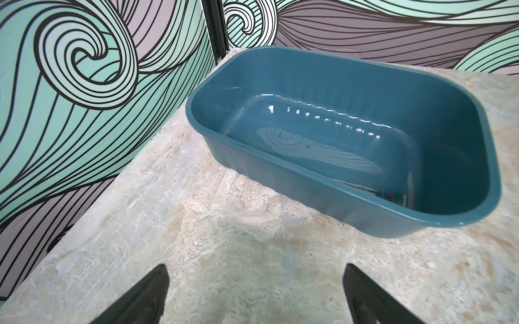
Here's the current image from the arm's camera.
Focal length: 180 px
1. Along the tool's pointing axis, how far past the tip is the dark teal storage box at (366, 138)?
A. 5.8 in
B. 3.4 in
A.
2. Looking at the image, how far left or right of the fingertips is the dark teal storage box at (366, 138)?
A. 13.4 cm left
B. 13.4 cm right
B.
